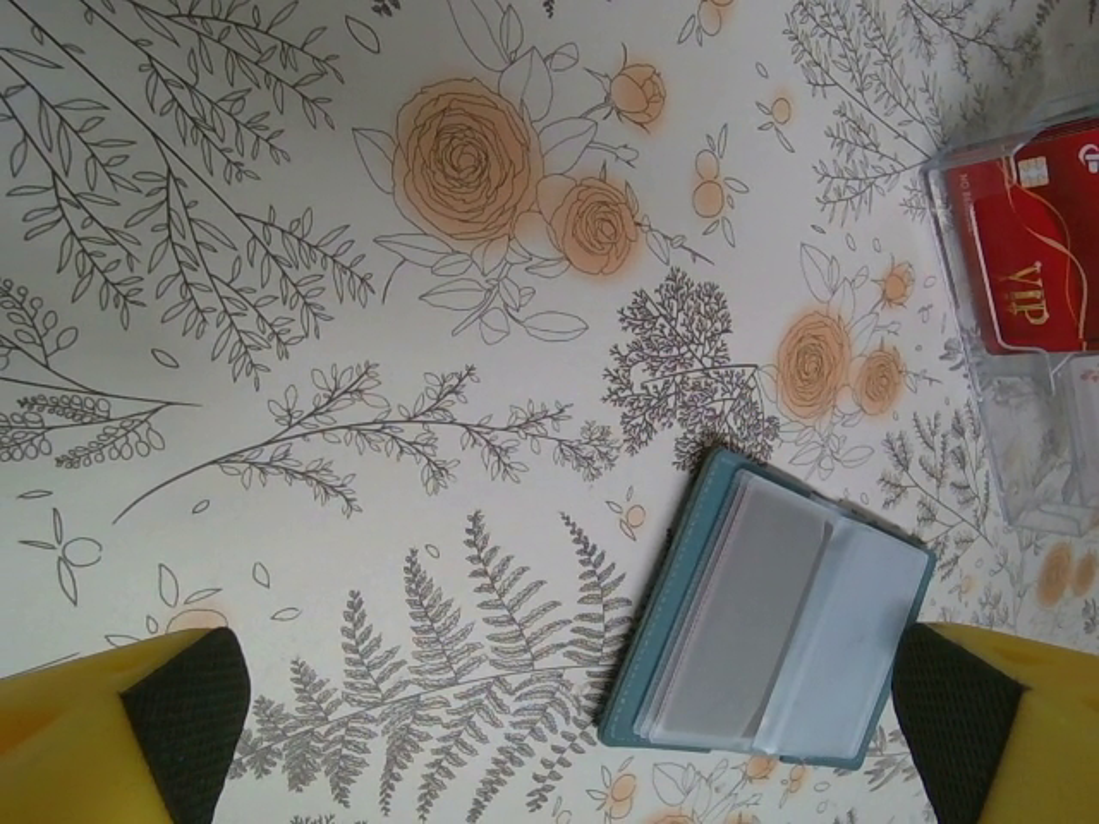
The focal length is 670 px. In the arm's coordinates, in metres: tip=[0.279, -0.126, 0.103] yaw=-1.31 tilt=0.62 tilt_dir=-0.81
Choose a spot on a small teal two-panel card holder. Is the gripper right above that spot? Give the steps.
Small teal two-panel card holder: at (783, 596)
Spot straight below the gripper: (377, 500)
Offset right in the picture: about 0.143 m
Offset up in the picture: about -0.058 m
Picture right, in the arm's axes = (cos(yaw), sin(yaw)) = (cos(-1.31), sin(-1.31)) = (0.258, -0.966)
Picture up, in the arm's axes = (-sin(yaw), cos(yaw)) = (0.966, 0.258)
Move = offset right * picture right + offset up * picture up = 0.143 * (0.258, -0.966) + (-0.058) * (0.966, 0.258) = (-0.019, -0.153) m
New position = tip + move = (0.279, -0.126) + (-0.019, -0.153) = (0.260, -0.279) m
Distance to move = sqrt((-0.019)^2 + (-0.153)^2) = 0.154 m
Lined up (within 0.02 m)? 0.154 >= 0.02, so no
